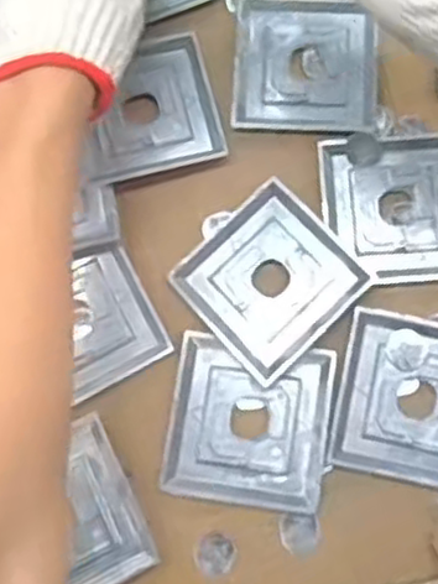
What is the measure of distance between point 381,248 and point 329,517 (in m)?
0.157

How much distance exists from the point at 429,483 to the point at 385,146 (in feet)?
0.654

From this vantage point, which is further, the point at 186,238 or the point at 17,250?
the point at 186,238

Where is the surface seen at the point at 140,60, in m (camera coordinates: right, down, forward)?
(-0.050, -0.148, 0.521)

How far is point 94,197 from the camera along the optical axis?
1.667 feet

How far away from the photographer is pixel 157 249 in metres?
0.508

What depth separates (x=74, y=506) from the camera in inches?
19.66

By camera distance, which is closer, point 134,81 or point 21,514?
point 21,514

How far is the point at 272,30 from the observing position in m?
0.519

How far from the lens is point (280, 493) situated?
0.489m

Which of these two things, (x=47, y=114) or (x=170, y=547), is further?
(x=170, y=547)

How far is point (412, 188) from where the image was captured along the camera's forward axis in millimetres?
497

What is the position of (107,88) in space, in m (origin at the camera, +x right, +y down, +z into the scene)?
(-0.056, -0.102, 0.414)

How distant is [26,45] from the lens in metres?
0.410

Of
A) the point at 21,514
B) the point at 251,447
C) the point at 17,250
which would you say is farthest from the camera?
the point at 251,447

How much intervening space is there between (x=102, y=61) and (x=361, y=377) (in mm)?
231

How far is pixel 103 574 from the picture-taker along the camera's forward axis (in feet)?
1.610

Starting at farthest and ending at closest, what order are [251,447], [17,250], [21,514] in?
1. [251,447]
2. [17,250]
3. [21,514]

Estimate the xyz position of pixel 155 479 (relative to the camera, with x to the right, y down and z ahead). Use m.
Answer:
(-0.035, 0.105, 0.496)

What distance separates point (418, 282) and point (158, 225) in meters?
0.160

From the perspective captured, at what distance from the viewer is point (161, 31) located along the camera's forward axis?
20.72 inches

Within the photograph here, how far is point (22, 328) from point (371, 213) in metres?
0.239

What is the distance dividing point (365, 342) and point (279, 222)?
8.8 cm
